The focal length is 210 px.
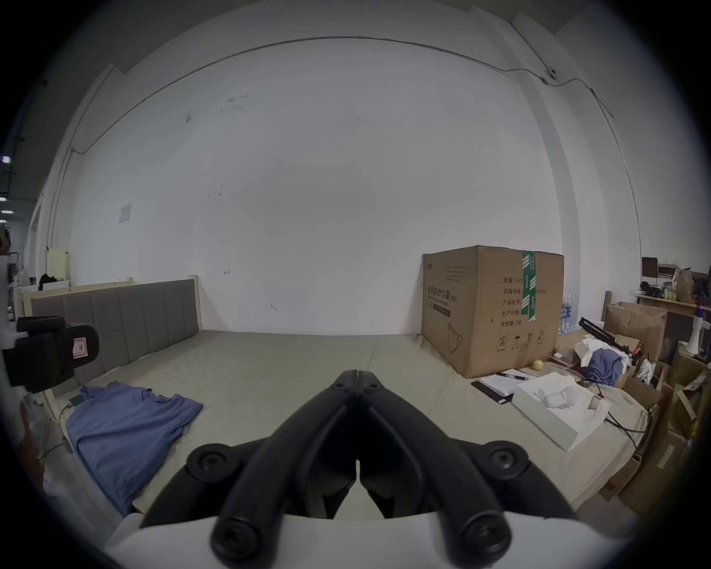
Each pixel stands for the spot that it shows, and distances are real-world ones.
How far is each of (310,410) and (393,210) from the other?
1269 mm

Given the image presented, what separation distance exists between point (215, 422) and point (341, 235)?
3.585 feet

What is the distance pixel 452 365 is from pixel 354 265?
0.76 m

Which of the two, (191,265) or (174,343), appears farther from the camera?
(191,265)

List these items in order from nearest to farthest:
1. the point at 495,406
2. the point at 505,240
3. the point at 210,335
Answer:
the point at 495,406
the point at 210,335
the point at 505,240

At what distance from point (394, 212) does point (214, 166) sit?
4.390 feet

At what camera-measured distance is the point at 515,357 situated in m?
0.67

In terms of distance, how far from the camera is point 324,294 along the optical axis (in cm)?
124.8

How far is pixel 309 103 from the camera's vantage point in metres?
1.14

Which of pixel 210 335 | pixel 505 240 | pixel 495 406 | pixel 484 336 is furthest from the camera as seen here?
pixel 505 240

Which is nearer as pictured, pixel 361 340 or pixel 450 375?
pixel 450 375

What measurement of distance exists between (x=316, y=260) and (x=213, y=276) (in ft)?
2.40

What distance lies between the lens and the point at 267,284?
123.8 centimetres

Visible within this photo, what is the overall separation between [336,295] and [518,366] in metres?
1.03

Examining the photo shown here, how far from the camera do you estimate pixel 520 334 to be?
2.168 ft

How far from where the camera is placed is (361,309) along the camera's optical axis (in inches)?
49.43

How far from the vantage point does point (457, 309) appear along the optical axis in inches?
31.55

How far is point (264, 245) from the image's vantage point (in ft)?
4.00

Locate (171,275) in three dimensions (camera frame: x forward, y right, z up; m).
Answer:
(1.200, -1.390, 0.076)

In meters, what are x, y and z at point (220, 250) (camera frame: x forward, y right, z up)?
(1.211, -0.894, 0.232)

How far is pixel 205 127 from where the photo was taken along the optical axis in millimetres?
1123

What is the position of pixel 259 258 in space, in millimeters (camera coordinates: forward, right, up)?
(1226, -596, 167)

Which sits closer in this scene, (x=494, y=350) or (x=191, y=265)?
(x=494, y=350)
